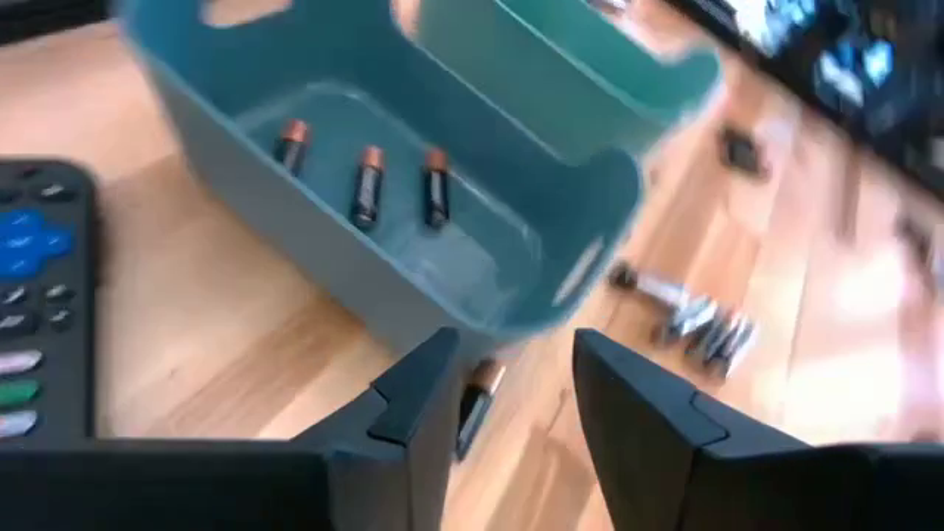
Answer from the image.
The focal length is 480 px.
> To bring the silvery-grey battery near (x=24, y=421) into the middle of the view after focusing on the copper-tipped battery near (x=437, y=162), should I tell the operator to pan left or right?
(a) right (b) left
(b)
> If the dark copper-ended battery near (x=289, y=149) and the silvery-grey battery near (x=24, y=421) were packed into a tray keeping their left-to-right order from the photo, which end would the dark copper-ended battery near (x=289, y=149) go in, left or right?
(a) left (b) right
(b)
> If a tool sweeps the copper-tipped battery near (x=437, y=162) leftward in the camera image, does the copper-tipped battery near (x=437, y=162) get closer to the dark copper-ended battery near (x=289, y=149)?
(a) no (b) yes
(b)
> Suppose a sound pulse were emitted from the camera. Which would it hit sooner, the copper-tipped battery near (x=437, y=162) or the silvery-grey battery near (x=24, y=421)?
(a) the copper-tipped battery (b) the silvery-grey battery
(b)
> For the dark copper-ended battery near (x=289, y=149) and the silvery-grey battery near (x=24, y=421) to be equally far from the camera by moving only the silvery-grey battery near (x=24, y=421), should the silvery-grey battery near (x=24, y=421) go toward the camera or away from the camera?
(a) toward the camera (b) away from the camera
(b)
